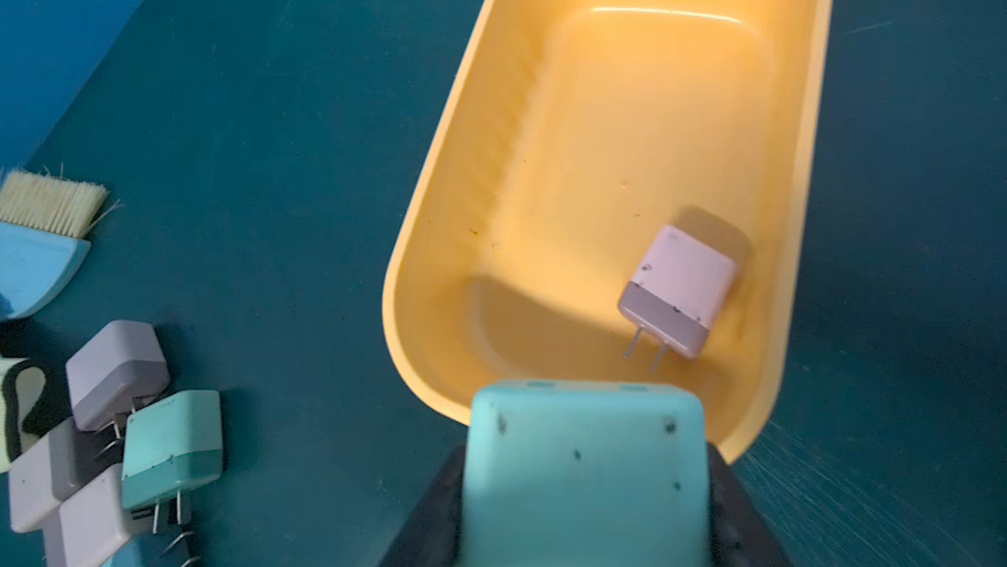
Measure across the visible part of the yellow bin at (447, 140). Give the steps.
True span ~ 16.8 cm
Edge pixels: (433, 139), (807, 193)
Span in the image = sqrt((807 - 433)**2 + (193 - 139)**2) = 378 px
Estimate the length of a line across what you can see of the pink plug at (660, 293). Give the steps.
True span ~ 4.1 cm
Edge pixels: (631, 279), (715, 319)
Span in the image = sqrt((715 - 631)**2 + (319 - 279)**2) = 93 px
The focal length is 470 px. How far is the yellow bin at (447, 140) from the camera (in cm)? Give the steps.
Depth = focal length * true span / span in the image = 470 * 16.8 / 378 = 20.9 cm
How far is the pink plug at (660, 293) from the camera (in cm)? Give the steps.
Depth = focal length * true span / span in the image = 470 * 4.1 / 93 = 20.7 cm
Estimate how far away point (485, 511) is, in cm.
7.9
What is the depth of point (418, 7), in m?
0.35
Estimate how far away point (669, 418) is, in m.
0.08
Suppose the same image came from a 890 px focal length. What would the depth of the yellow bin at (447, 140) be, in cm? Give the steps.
Depth = focal length * true span / span in the image = 890 * 16.8 / 378 = 39.6 cm
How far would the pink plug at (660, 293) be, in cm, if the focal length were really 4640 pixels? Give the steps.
Depth = focal length * true span / span in the image = 4640 * 4.1 / 93 = 204.6 cm
